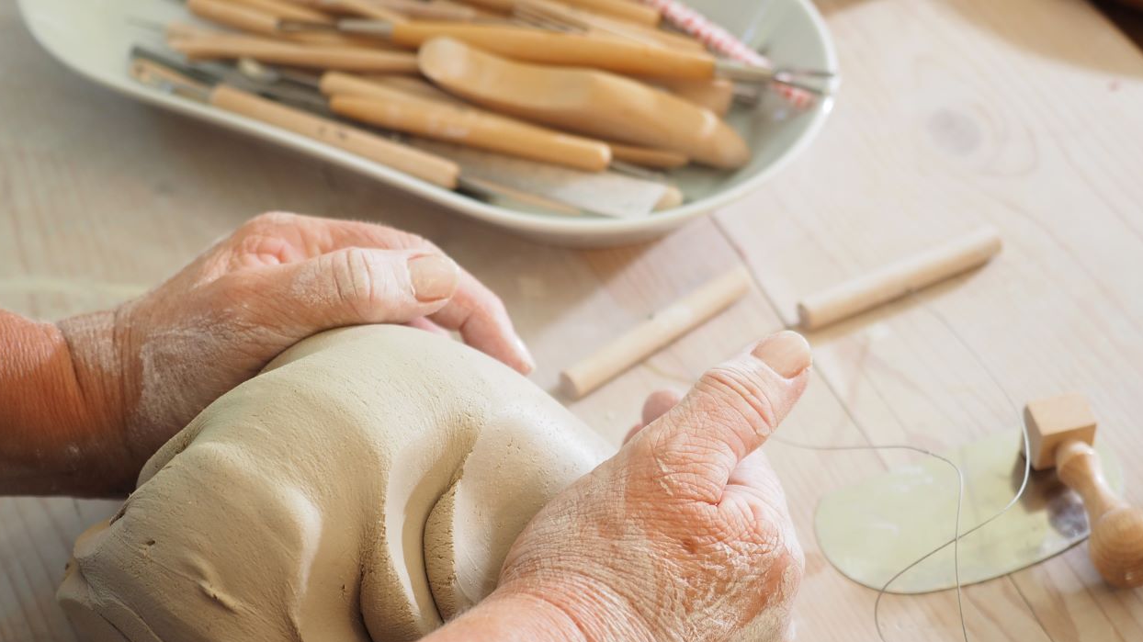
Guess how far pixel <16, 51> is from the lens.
The depth of pixel <16, 51> is 82.0cm.

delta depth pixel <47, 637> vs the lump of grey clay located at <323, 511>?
The extra depth of pixel <47, 637> over the lump of grey clay located at <323, 511> is 9.5cm.

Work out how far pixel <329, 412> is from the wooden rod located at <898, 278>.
The Euclidean distance from pixel <329, 412> to the wooden rod located at <898, 278> measures 29.6cm.

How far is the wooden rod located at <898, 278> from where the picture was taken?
The camera is separated from the wooden rod located at <898, 278> by 68.5cm.

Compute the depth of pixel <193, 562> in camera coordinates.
The distance from the camera to pixel <193, 562> is 49.6cm.

